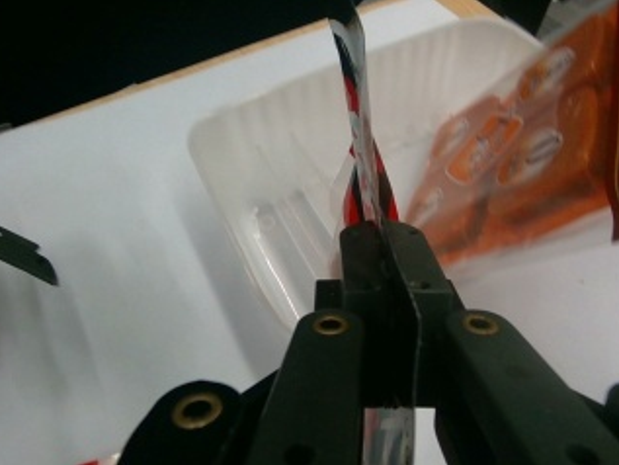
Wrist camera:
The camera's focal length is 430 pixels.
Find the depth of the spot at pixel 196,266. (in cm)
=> It's roughly 30.6cm from the lens.
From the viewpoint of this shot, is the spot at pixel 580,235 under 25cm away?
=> yes
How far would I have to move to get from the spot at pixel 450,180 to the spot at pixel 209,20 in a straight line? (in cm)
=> Roughly 106.1cm.
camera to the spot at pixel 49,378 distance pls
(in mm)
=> The spot at pixel 49,378 sits about 274mm away.
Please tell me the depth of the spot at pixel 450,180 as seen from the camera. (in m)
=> About 0.259m from the camera.
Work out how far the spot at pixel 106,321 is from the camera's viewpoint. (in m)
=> Roughly 0.291m.
